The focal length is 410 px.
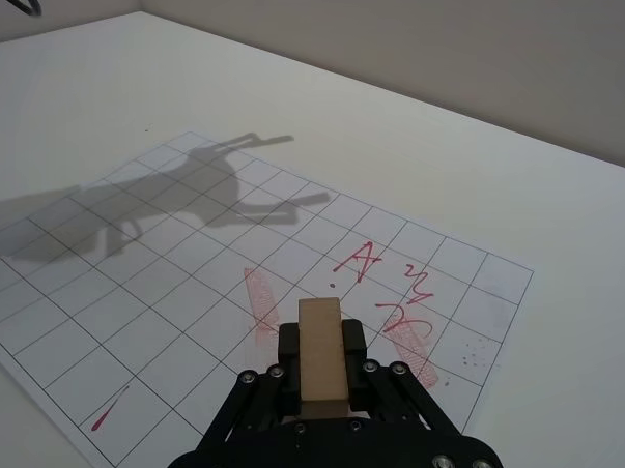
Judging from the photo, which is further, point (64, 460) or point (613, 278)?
point (613, 278)

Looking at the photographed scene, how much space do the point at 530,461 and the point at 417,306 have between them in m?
0.08

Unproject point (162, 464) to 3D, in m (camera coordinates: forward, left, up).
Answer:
(0.158, 0.058, -0.090)

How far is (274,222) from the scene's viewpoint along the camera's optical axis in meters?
0.26

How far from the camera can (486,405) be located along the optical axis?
0.562 feet

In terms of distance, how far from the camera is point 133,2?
56.8 centimetres

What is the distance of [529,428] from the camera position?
6.49 inches

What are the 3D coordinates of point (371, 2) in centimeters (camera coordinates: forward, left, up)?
(36.4, -5.4, 21.0)

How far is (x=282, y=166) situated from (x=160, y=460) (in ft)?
0.66

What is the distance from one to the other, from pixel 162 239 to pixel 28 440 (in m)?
0.12

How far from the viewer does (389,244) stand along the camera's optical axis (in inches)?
9.47

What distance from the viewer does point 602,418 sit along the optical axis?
0.17 m

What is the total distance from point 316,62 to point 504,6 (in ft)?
0.64

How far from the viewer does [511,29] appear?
1.000 feet

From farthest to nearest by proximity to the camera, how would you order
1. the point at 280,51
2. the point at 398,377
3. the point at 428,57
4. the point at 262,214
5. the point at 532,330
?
the point at 280,51
the point at 428,57
the point at 262,214
the point at 532,330
the point at 398,377

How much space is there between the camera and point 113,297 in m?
0.21

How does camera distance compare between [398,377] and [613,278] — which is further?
[613,278]

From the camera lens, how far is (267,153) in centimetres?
31.1

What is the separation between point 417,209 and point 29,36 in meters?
0.54

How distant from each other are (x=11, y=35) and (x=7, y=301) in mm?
448

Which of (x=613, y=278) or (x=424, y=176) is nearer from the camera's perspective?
(x=613, y=278)

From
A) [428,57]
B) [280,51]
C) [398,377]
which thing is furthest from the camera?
[280,51]

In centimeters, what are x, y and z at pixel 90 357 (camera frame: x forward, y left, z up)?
(19.0, 10.4, -5.8)
